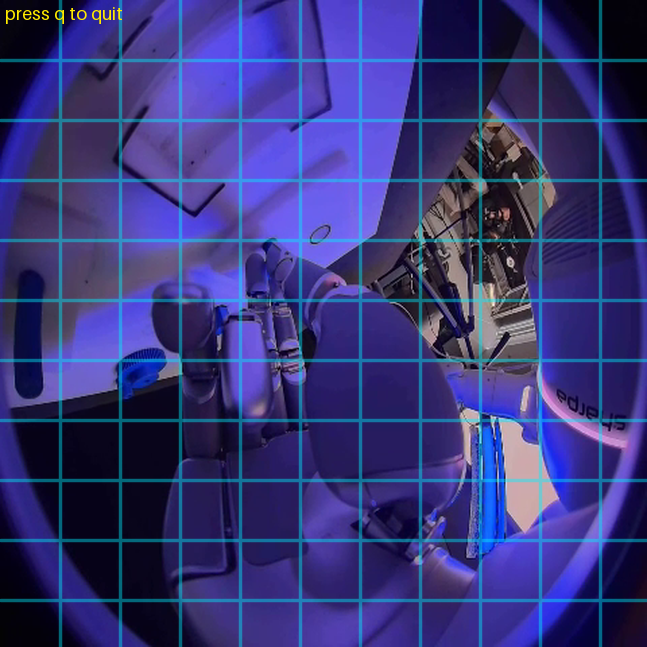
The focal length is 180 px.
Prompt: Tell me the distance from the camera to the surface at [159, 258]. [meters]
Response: Approx. 0.081 m.

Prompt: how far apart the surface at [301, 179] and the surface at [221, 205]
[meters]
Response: Approx. 0.049 m.

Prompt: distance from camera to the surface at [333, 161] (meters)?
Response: Approx. 0.099 m.

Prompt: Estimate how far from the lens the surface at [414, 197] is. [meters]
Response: Approx. 0.216 m.

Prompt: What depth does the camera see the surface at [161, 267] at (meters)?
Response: Approx. 0.087 m.

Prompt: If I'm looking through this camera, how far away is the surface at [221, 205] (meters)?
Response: Approx. 0.083 m.

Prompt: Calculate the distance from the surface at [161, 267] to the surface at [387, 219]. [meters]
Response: Approx. 0.265 m.

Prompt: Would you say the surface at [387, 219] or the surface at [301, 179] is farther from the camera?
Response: The surface at [387, 219].

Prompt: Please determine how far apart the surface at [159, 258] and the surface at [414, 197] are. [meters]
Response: Approx. 0.292 m.

